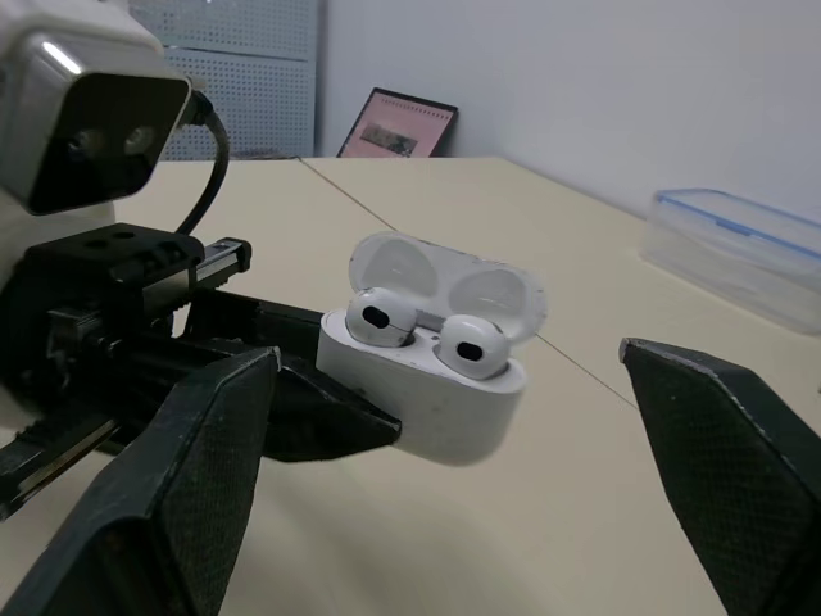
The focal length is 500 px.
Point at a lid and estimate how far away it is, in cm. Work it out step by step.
Position in the image: (445, 281)
Edges: (350, 261), (544, 318)
Span in pixels = √((544 − 350)² + (318 − 261)²) = 202 px
Real span ≈ 4.9 cm
Depth = focal length × real span / span in pixels = 500 × 4.9 / 202 = 12.1 cm
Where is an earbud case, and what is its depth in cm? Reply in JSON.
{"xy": [454, 416], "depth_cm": 11.5}
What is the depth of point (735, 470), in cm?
6.8
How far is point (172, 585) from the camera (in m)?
0.060
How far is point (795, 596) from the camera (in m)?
0.060
